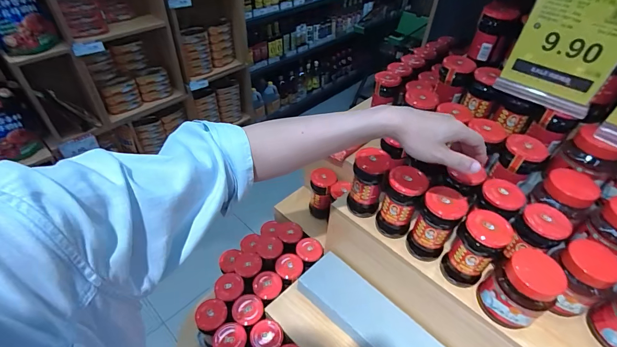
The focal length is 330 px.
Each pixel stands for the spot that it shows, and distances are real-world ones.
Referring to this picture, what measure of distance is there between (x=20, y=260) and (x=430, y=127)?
0.403 meters

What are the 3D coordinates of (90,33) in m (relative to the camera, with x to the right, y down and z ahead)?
(-0.860, -0.554, 1.287)

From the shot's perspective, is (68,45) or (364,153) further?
(68,45)

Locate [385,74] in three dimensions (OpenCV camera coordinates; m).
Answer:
(0.194, -0.251, 0.827)

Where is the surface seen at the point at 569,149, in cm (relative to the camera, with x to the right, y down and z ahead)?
(46.9, -4.3, 58.5)

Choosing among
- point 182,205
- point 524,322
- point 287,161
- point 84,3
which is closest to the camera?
point 182,205

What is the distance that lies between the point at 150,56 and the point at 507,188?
5.350 ft

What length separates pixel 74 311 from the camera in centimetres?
23.4

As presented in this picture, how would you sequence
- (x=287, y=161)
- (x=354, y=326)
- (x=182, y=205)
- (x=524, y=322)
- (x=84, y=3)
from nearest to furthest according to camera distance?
(x=182, y=205) → (x=287, y=161) → (x=524, y=322) → (x=354, y=326) → (x=84, y=3)

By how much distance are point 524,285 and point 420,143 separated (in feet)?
0.851

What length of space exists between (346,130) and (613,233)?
0.467 m

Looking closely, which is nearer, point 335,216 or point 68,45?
point 335,216

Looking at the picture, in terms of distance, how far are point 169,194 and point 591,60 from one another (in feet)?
2.128

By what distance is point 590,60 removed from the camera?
0.517m

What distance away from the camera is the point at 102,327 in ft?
0.854

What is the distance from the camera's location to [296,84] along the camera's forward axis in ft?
9.109

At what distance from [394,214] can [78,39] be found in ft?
4.569

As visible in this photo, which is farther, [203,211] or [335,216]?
[335,216]

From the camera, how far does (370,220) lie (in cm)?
66.1

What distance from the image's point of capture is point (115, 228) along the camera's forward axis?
271 mm

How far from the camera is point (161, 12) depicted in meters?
1.472

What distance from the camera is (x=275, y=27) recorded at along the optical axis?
7.782 ft

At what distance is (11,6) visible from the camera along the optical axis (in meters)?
1.103
